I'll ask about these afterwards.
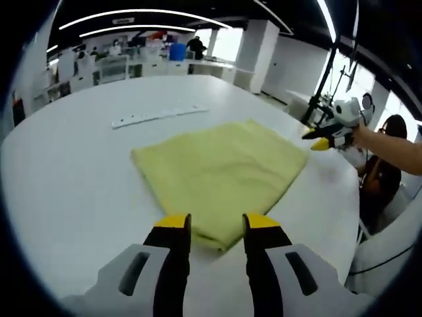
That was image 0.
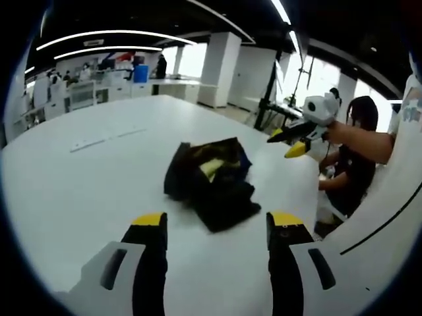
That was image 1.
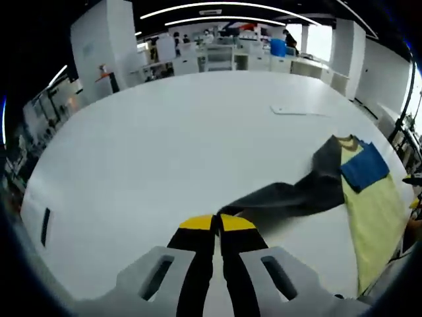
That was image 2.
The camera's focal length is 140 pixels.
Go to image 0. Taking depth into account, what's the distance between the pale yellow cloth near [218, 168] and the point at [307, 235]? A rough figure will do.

20 cm.

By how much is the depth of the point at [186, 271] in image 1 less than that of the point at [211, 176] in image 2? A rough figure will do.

13 cm.

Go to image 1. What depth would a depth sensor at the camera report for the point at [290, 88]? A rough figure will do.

361 cm.

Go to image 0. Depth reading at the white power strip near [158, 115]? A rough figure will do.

36 cm.

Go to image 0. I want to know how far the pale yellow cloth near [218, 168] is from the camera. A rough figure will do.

24 cm.

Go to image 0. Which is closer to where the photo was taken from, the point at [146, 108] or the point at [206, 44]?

The point at [146, 108].

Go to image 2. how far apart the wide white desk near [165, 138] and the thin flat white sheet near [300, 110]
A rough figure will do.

46 cm.

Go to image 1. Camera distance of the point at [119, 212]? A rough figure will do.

18 cm.

